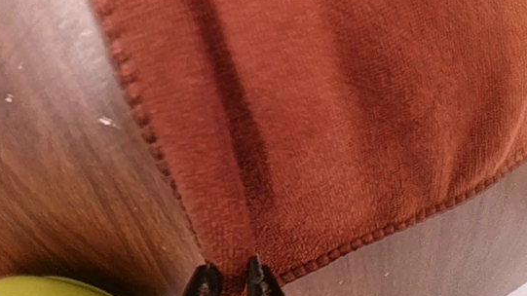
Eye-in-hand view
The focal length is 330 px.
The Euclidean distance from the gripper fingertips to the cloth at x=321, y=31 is 7.7 cm.
